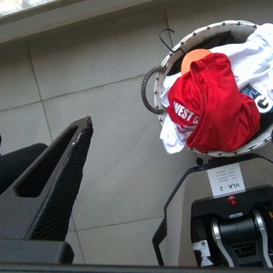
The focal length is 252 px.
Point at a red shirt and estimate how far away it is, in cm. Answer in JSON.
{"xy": [214, 107], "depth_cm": 61.6}
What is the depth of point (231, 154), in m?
0.715
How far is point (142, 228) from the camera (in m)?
1.139
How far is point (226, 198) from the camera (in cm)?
81.9
